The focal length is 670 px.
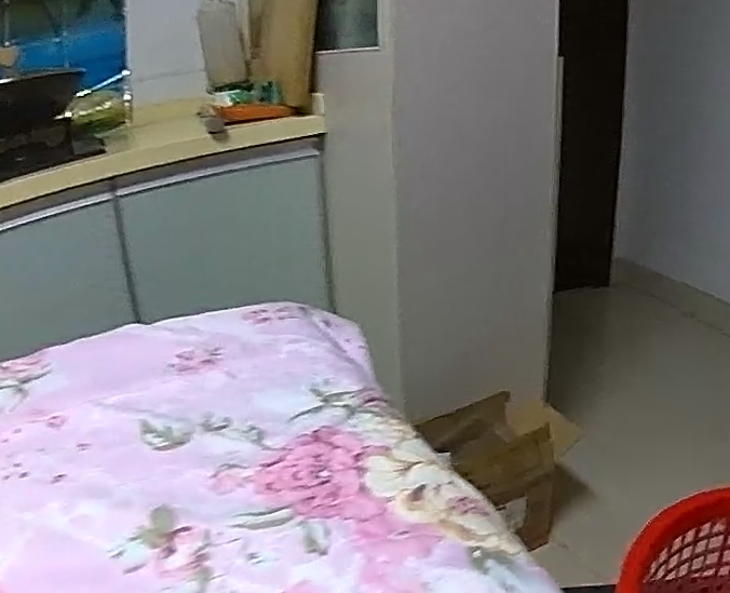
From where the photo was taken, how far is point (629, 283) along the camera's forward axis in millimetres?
2436

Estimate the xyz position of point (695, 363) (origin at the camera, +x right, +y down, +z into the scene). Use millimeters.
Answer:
(996, 176, 1838)

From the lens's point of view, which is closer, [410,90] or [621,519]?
[410,90]

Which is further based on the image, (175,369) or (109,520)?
(175,369)

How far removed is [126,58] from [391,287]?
37.87 inches

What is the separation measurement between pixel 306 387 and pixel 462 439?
0.79 meters

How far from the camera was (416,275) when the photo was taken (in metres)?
1.08

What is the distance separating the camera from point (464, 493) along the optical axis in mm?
338

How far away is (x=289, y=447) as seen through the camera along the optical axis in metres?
0.37

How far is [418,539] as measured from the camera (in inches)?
11.48

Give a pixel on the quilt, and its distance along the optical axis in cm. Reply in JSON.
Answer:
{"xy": [41, 497], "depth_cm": 34.9}

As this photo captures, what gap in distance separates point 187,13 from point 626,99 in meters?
1.56

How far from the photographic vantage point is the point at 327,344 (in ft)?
1.70

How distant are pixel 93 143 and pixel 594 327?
1.60 meters

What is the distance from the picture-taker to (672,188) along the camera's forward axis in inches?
85.49

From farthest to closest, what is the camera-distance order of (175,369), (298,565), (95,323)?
(95,323)
(175,369)
(298,565)

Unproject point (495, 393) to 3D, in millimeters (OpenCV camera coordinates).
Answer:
(246, 183, 1239)

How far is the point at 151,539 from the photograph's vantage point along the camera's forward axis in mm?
308
